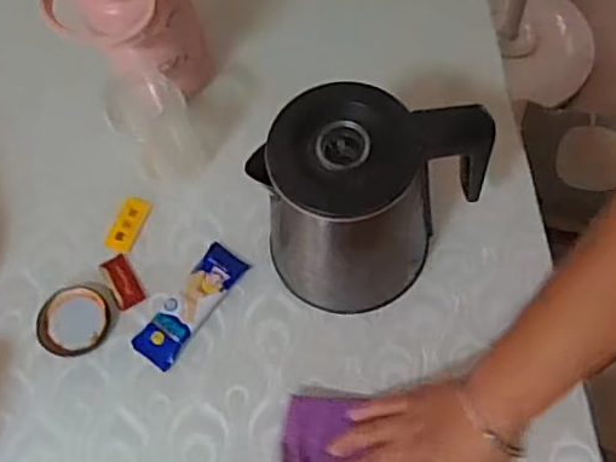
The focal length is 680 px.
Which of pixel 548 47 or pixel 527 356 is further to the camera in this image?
pixel 548 47

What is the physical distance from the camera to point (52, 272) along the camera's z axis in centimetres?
65.8

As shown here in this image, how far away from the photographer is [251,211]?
65.4 cm

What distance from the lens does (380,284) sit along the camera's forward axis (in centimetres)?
61.9

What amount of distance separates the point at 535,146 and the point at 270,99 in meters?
0.612

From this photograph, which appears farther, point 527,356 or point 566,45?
point 566,45

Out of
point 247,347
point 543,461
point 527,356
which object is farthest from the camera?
point 247,347

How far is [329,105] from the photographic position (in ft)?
1.652

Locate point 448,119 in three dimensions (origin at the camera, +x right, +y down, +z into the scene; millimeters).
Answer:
(103, -82, 494)

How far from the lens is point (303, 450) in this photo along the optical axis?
0.558m

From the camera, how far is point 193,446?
584 millimetres

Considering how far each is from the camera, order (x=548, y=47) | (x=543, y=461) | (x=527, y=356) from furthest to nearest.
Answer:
(x=548, y=47) → (x=543, y=461) → (x=527, y=356)

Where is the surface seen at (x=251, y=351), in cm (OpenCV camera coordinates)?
(-5.1, 10.7, 61.0)

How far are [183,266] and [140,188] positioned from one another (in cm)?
9.4

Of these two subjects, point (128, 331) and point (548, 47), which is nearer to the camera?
point (128, 331)

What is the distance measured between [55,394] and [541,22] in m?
1.358

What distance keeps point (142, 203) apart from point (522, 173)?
0.370 metres

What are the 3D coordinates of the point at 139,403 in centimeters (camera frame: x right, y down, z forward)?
(-14.6, 15.0, 59.9)

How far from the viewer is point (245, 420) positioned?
1.931 feet

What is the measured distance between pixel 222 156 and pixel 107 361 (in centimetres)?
22.4

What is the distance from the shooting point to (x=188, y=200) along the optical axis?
2.203 feet

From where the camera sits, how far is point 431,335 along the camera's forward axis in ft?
1.975

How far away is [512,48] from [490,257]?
1000 millimetres
